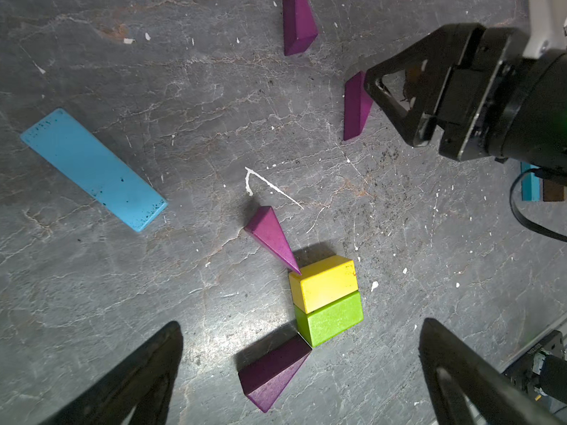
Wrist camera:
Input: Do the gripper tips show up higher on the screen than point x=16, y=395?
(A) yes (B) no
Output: (A)
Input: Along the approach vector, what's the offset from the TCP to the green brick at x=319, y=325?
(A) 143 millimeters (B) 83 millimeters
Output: (B)
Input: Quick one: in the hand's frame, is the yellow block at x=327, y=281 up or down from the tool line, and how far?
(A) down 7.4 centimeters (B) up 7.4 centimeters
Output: (A)
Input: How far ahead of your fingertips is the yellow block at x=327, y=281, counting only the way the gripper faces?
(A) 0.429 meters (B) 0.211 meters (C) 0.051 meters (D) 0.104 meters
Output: (D)
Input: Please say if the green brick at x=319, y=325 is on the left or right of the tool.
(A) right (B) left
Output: (A)
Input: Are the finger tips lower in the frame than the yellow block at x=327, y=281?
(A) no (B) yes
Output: (B)
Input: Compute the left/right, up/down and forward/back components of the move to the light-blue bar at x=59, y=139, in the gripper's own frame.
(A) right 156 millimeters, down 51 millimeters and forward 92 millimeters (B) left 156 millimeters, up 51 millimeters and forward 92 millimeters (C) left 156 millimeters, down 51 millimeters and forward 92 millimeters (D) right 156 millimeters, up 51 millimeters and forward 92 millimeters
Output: (B)
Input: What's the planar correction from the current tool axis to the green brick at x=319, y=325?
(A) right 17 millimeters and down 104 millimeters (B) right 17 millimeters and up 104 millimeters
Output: (A)
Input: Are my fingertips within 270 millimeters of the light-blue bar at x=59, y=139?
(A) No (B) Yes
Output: (B)
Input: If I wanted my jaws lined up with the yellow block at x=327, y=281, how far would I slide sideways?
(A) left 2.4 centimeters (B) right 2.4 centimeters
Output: (B)
